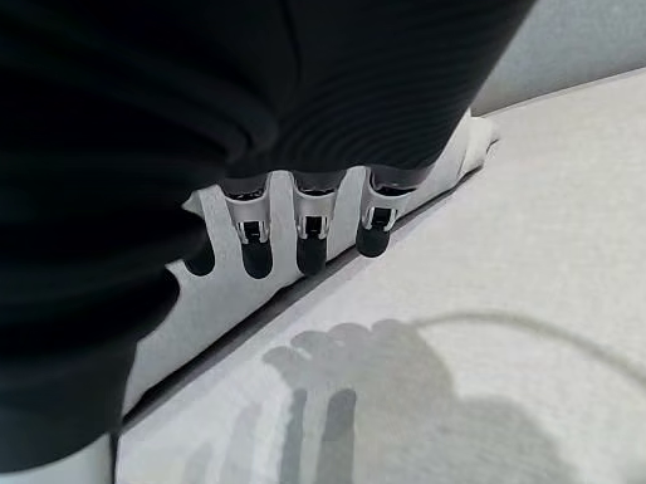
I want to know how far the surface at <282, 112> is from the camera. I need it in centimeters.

7

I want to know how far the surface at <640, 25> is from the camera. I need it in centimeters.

37

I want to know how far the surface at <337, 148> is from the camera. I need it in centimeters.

9

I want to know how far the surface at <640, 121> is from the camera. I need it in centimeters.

29

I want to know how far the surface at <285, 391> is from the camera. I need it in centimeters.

22

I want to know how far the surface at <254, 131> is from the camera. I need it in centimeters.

7

